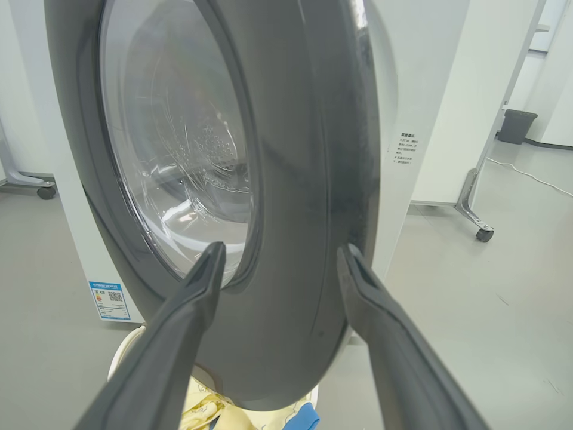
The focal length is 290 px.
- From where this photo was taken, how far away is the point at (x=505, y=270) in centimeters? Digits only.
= 98.0
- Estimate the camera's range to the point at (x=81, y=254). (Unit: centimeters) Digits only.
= 53.3
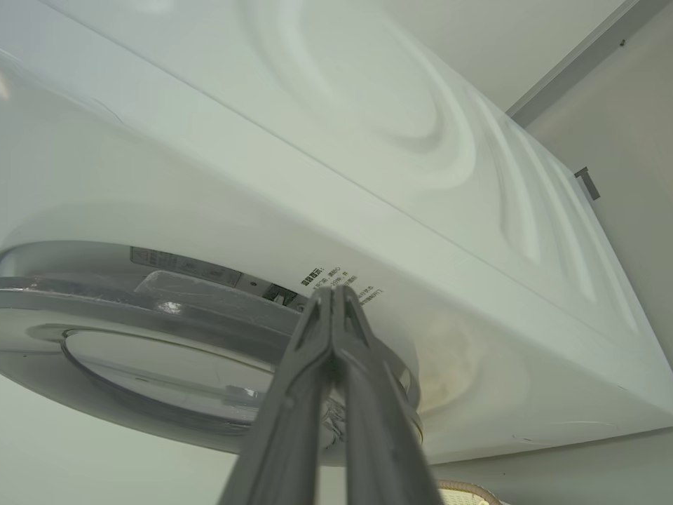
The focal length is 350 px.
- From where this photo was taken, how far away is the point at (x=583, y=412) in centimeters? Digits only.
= 35.9
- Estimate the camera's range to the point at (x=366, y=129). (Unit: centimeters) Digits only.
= 25.3
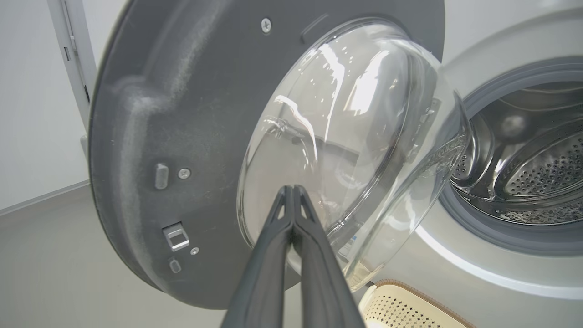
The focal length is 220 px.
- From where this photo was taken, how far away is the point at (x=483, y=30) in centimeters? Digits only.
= 31.6
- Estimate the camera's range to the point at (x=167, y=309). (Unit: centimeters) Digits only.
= 51.6
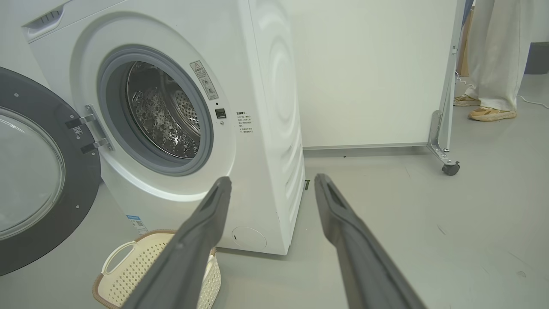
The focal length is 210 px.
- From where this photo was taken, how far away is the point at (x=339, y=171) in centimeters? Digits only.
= 105.6
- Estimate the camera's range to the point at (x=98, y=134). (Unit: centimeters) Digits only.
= 59.7
